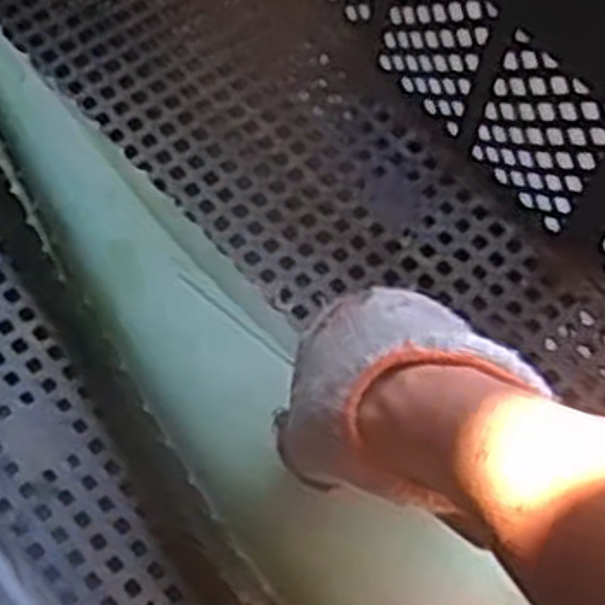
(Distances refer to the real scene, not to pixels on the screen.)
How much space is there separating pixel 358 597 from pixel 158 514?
0.417 ft

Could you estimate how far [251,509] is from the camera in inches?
20.47

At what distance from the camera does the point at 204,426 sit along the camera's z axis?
0.543 metres

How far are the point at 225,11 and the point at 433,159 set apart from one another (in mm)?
175

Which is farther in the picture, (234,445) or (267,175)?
(267,175)

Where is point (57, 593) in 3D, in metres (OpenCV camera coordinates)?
(-0.117, 0.139, 0.545)

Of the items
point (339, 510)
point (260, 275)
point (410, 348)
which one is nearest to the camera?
point (410, 348)

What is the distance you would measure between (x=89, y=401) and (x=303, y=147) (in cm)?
20.5

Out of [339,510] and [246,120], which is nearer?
[339,510]

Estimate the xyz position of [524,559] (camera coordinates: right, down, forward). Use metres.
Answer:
(0.057, 0.066, 0.298)

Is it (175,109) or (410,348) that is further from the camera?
(175,109)

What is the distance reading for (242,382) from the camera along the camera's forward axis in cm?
55.0

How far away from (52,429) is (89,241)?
0.099 m

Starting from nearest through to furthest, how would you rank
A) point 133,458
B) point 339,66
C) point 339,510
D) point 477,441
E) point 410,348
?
point 477,441
point 410,348
point 339,510
point 133,458
point 339,66

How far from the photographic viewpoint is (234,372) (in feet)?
1.815

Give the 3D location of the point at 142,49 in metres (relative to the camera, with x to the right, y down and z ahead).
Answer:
(-0.101, -0.160, 0.728)

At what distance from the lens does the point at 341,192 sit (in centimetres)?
67.8

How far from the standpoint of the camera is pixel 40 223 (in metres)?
0.610

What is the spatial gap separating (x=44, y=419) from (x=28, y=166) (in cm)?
13.6

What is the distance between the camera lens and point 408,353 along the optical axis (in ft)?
1.258

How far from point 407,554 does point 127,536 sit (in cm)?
15.3

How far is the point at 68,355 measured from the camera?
61.5cm

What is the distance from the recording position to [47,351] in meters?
0.616
